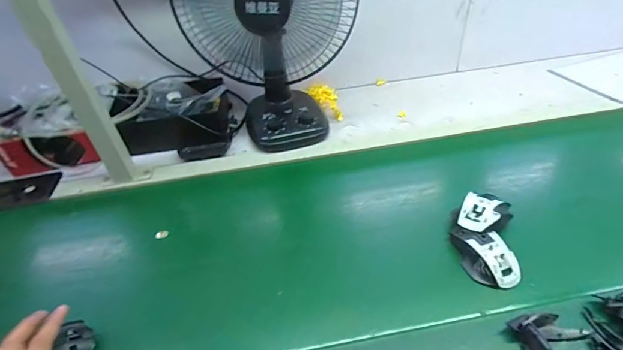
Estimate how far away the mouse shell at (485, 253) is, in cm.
56.4
